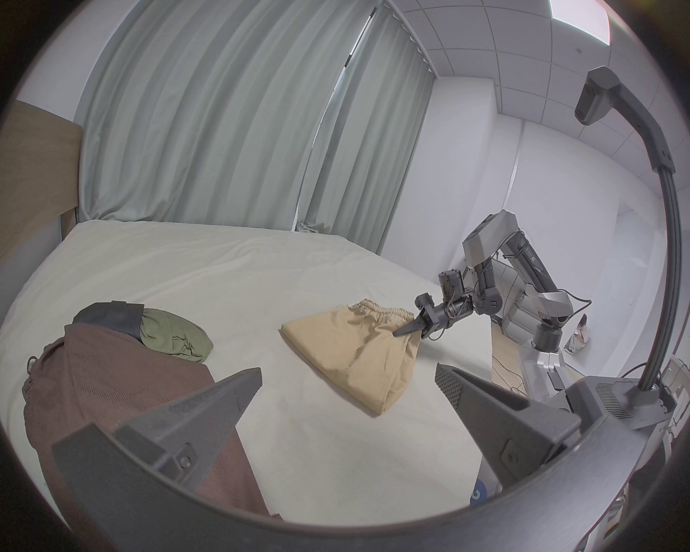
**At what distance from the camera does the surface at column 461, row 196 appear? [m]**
1.816 m.

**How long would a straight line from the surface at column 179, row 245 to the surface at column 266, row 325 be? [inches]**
21.8 in.

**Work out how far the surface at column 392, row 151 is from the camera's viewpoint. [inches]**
69.0 in.

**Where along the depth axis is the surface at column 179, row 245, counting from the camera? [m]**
0.570 m.

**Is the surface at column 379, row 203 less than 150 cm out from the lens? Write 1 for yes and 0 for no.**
0

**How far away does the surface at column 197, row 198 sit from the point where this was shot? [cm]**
86.0 cm.

